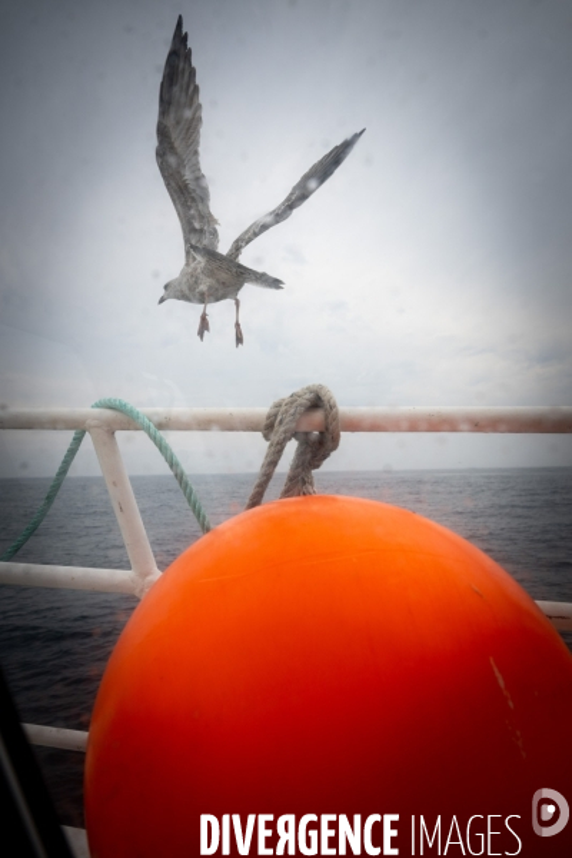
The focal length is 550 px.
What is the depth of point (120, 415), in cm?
110.3
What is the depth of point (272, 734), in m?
0.55
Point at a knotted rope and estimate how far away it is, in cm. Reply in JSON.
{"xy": [305, 441], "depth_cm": 92.0}
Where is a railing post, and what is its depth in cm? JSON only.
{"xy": [125, 506], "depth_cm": 114.6}
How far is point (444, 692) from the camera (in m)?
0.56
